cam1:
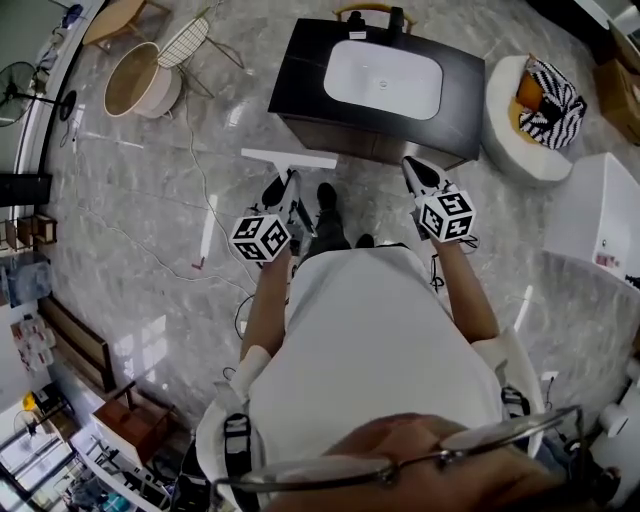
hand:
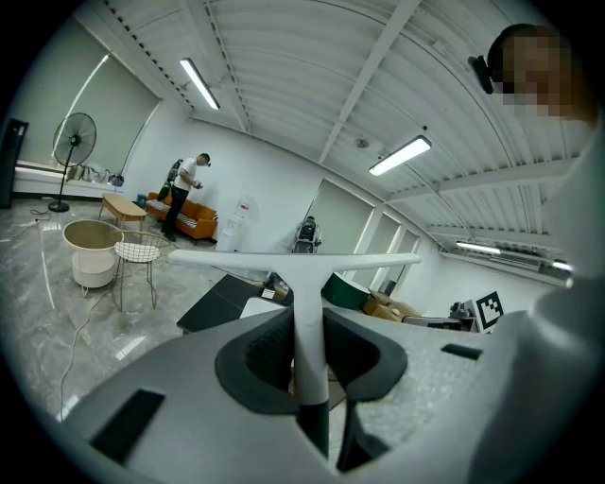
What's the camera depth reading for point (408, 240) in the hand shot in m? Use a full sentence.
Point (408, 240) in the hand shot lies at roughly 3.69m from the camera.
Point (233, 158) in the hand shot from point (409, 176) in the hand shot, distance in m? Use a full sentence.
Point (233, 158) in the hand shot and point (409, 176) in the hand shot sit about 3.64m from each other.
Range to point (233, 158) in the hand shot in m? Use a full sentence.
Point (233, 158) in the hand shot sits 2.79m from the camera.
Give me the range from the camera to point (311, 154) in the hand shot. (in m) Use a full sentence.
As far as I can tell, point (311, 154) in the hand shot is 2.84m from the camera.
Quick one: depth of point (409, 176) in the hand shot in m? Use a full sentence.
The distance from the camera to point (409, 176) in the hand shot is 2.09m.
